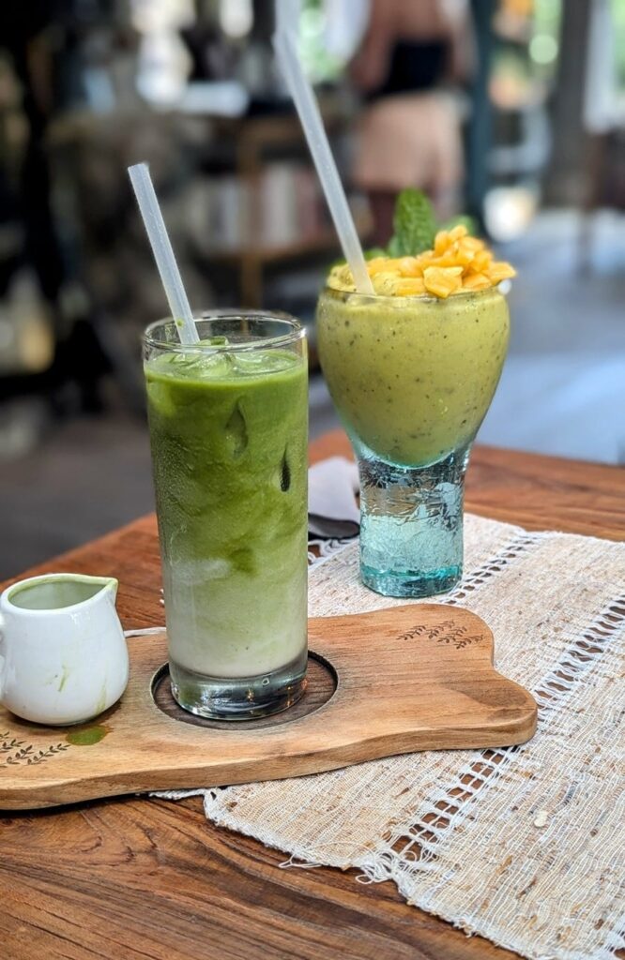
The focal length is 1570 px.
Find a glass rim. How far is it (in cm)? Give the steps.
Pixel: (415, 295)
Endpoints: (322, 292), (505, 293)
Size in pixels = √((505 - 322)² + (293 - 292)²) = 183 px
Actual size ≈ 8.1 cm
Distance from the camera = focal length · actual size / size in pixels = 1570 · 8.1 / 183 = 69.5 cm
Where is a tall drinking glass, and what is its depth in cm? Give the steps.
Pixel: (231, 508)
Endpoints: (225, 315), (239, 718)
Size in pixels = √((239 - 225)² + (718 - 315)²) = 403 px
Actual size ≈ 15.9 cm
Distance from the camera = focal length · actual size / size in pixels = 1570 · 15.9 / 403 = 61.9 cm
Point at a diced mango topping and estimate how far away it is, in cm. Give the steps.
Pixel: (432, 268)
Endpoints: (327, 281), (509, 264)
Size in pixels = √((509 - 327)² + (281 - 264)²) = 183 px
Actual size ≈ 8.2 cm
Distance from the camera = focal length · actual size / size in pixels = 1570 · 8.2 / 183 = 70.3 cm
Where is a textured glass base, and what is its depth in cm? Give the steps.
Pixel: (411, 527)
Endpoints: (404, 596), (417, 468)
Size in pixels = √((417 - 404)² + (596 - 468)²) = 129 px
Actual size ≈ 6.1 cm
Distance from the camera = focal length · actual size / size in pixels = 1570 · 6.1 / 129 = 74.2 cm
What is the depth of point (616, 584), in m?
0.74
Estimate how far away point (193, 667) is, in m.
0.63
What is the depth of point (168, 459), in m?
0.62
